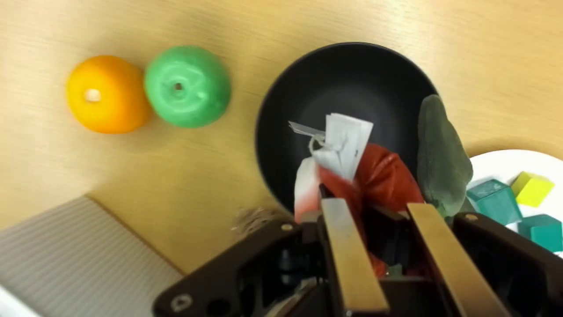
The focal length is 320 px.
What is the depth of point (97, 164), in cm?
36.9
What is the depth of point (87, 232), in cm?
33.6
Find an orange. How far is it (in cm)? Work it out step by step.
Position in the image: (108, 102)
Edge pixels: (97, 56), (116, 132)
Size in pixels = √((116 - 97)² + (132 - 56)²) = 78 px
Actual size ≈ 7.0 cm
Depth = focal length · actual size / size in pixels = 320 · 7.0 / 78 = 28.7 cm
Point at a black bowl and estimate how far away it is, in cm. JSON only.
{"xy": [354, 79], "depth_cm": 32.7}
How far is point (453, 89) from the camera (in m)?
0.33
